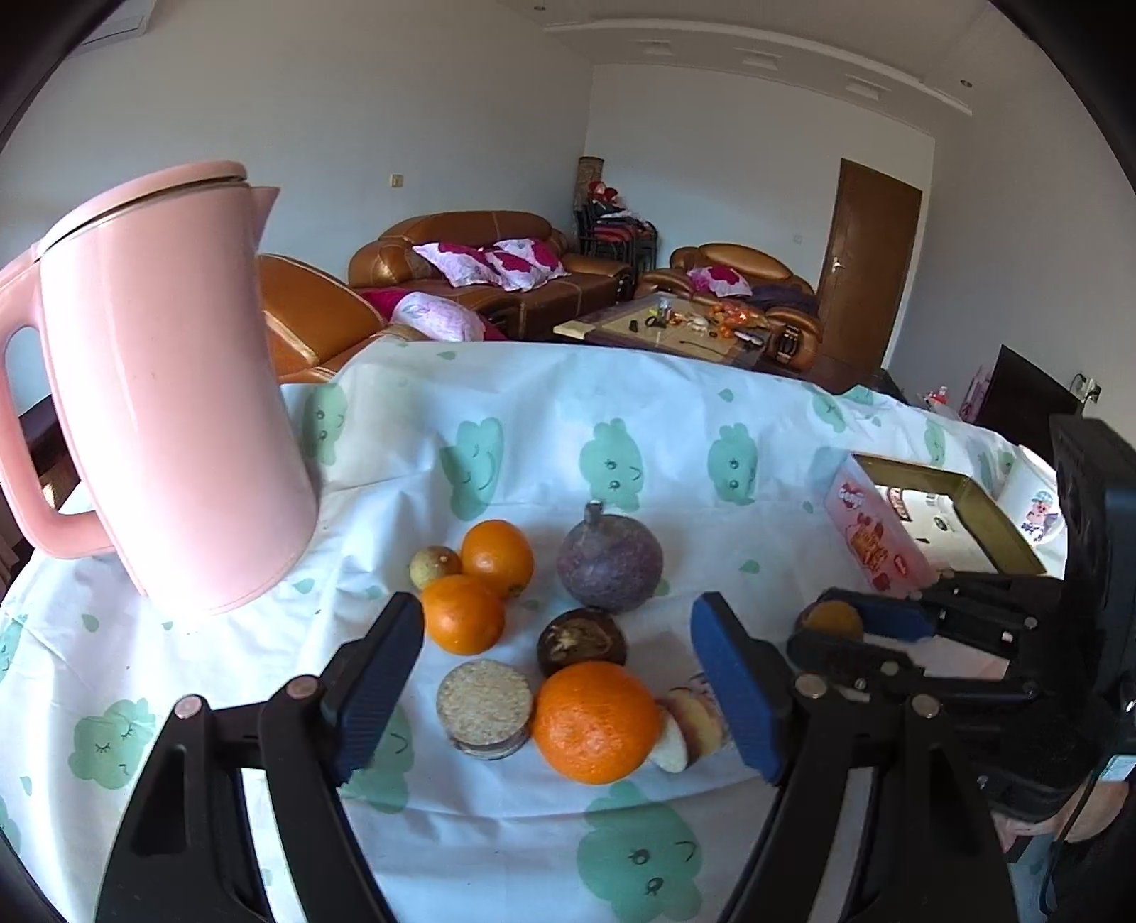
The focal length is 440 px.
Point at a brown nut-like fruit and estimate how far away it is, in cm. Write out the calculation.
Pixel: (581, 640)
Opposite edges: (536, 648), (622, 632)
Size in the image = √((622 - 536)² + (648 - 632)²) = 87 px
True size ≈ 3.7 cm
Depth = focal length · true size / size in the image = 440 · 3.7 / 87 = 18.7 cm
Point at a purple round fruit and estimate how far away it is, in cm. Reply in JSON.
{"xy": [609, 565], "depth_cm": 18.7}
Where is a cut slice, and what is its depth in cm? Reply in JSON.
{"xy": [686, 732], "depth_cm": 13.4}
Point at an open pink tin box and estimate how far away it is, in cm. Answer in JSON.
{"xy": [924, 519], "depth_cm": 29.5}
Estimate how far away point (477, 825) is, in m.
0.121
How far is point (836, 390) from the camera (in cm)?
296.4
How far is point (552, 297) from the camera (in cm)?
240.7
